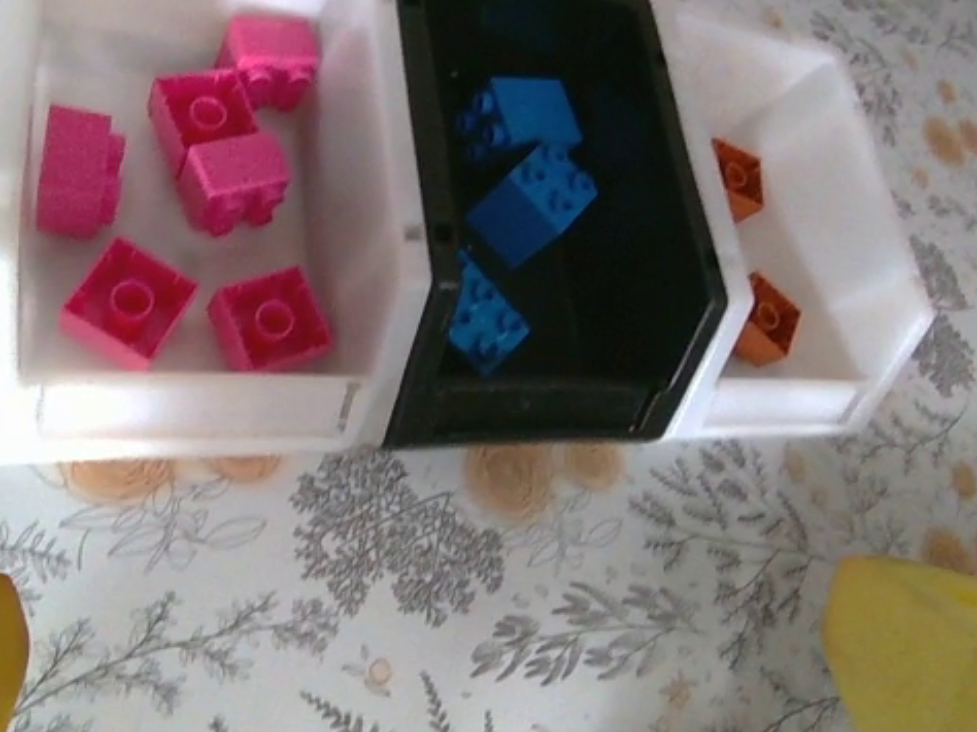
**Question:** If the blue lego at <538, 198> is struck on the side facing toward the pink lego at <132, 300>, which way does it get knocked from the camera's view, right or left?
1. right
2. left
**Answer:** 1.

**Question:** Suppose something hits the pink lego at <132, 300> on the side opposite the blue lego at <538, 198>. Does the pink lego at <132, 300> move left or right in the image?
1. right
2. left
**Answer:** 1.

